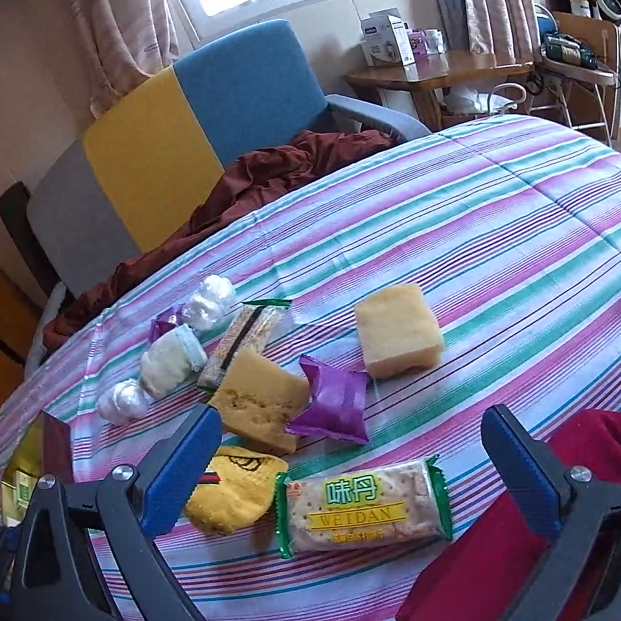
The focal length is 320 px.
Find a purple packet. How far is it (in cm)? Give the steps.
Location: (338, 390)
Edges: (326, 436), (340, 369)
Apparent span = √((340 - 326)² + (436 - 369)²) = 68 px
Real span ≈ 4.6 cm
Distance from the camera = focal length × real span / apparent span = 320 × 4.6 / 68 = 21.6 cm
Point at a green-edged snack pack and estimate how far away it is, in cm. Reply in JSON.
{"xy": [393, 504], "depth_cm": 15.3}
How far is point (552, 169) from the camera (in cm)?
32.9
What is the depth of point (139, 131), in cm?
67.4
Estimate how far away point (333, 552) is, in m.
0.157
